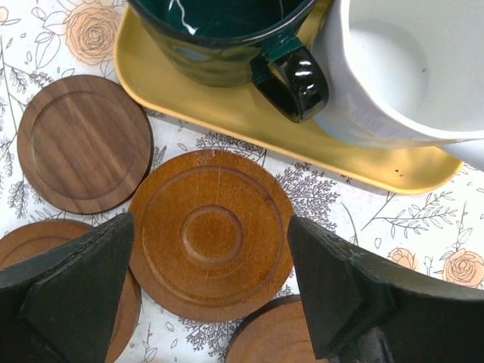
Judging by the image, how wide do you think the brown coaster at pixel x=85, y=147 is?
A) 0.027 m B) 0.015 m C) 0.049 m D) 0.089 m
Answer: D
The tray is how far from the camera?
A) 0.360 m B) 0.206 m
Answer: B
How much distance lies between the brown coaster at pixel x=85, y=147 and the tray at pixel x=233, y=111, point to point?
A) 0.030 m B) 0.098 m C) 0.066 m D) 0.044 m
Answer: B
